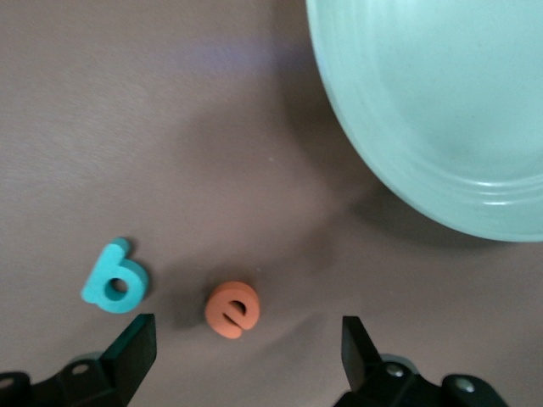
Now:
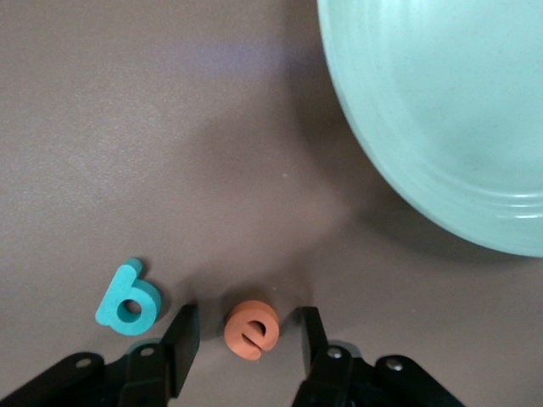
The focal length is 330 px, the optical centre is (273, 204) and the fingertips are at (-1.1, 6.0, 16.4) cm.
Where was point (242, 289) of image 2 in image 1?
[226, 269]
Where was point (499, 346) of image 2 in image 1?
[471, 326]
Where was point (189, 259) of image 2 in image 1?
[176, 240]
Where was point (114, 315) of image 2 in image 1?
[101, 294]
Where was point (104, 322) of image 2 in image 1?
[91, 300]
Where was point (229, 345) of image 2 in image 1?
[210, 324]
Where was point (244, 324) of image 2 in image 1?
[225, 304]
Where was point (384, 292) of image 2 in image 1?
[364, 274]
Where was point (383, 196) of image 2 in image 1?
[364, 181]
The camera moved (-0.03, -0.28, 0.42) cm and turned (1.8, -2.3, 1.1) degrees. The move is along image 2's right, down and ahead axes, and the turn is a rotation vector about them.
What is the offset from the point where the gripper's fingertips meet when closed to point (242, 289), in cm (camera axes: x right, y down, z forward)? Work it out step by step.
Match in image 1: (226, 269)
Lens distortion: small
With the camera's turn undone = (226, 269) rotated by (-1.8, 2.3, -1.1) degrees = (241, 280)
Parallax in y = 280 − 289 = -9 px, too small to triangulate
Estimated depth ≈ 15.3 cm
Right of the camera = (x − centre x) × depth / focal length = (242 − 273) × 15.3 / 330 = -1.4 cm
Down from the camera = (y − centre y) × depth / focal length = (289 − 204) × 15.3 / 330 = 3.9 cm
From the fingertips = (right, down, depth) − fingertips = (-1.4, 3.9, 15.3) − (-1.1, 6.0, 16.4) = (-0.3, -2.1, -1.1) cm
If I closed now, would that point be between the fingertips? no
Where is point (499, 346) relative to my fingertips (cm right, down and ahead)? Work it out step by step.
Match in image 1: (471, 326)
Lens distortion: small
With the camera's turn undone = (471, 326) rotated by (-1.8, 2.3, -1.1) degrees = (495, 337)
Parallax in y = 337 − 346 = -9 px, too small to triangulate
Estimated depth ≈ 16.5 cm
Right of the camera ≈ 11.5 cm
Down from the camera ≈ 7.2 cm
From the fingertips = (right, down, depth) − fingertips = (11.5, 7.2, 16.5) − (-1.1, 6.0, 16.4) = (12.6, 1.2, 0.1) cm
If I closed now, would that point be between the fingertips? no
